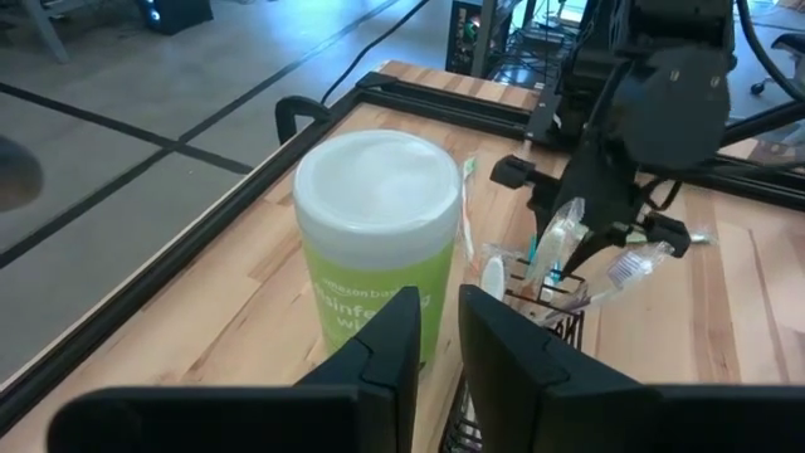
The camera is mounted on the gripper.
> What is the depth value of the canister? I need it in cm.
22 cm
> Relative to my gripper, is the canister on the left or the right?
left
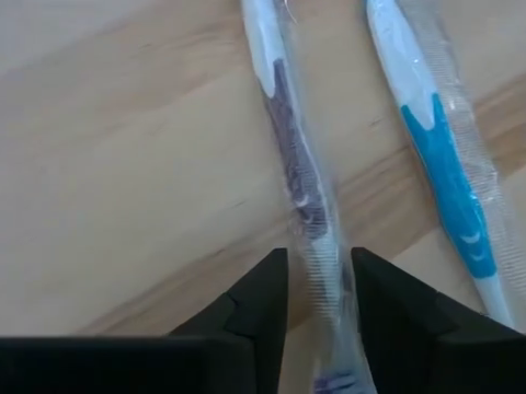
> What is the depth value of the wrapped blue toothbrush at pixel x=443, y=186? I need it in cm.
11 cm
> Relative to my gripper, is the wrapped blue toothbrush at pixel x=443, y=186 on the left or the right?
right
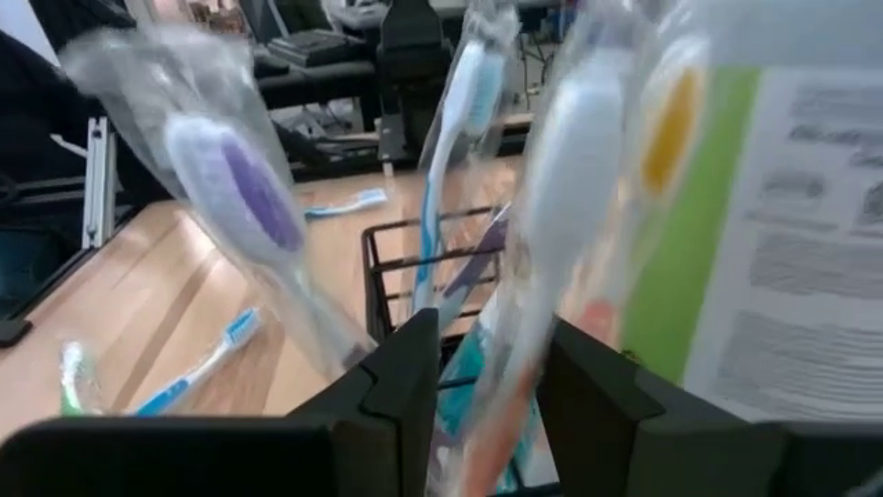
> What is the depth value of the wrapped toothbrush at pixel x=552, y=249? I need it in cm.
7 cm
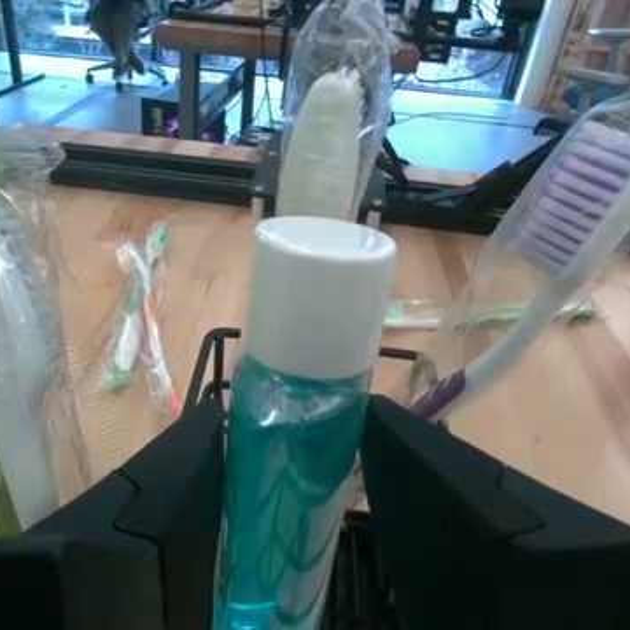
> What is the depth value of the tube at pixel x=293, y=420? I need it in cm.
9 cm
